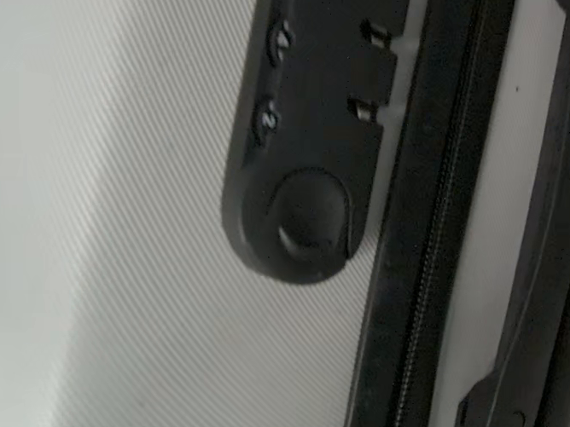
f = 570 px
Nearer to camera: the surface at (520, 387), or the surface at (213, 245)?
The surface at (213, 245)
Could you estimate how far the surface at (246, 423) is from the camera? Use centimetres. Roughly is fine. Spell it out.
Fifteen centimetres
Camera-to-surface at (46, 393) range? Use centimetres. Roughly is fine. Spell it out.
Fifteen centimetres
